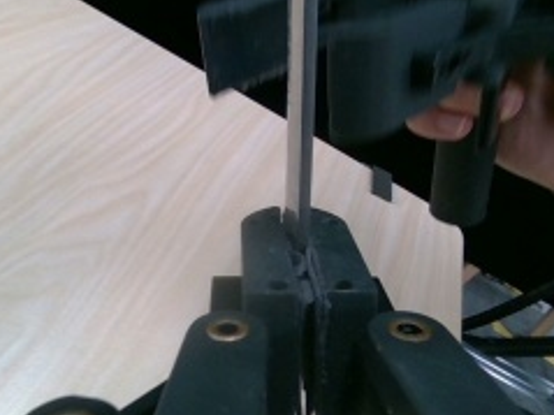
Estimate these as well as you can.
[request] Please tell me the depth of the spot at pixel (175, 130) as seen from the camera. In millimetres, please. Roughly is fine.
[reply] Around 397 mm.
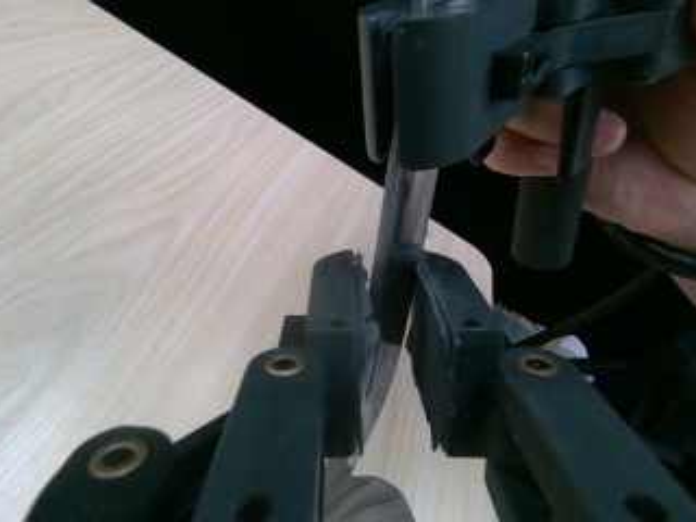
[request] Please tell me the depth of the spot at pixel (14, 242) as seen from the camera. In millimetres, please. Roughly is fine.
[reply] Around 223 mm.
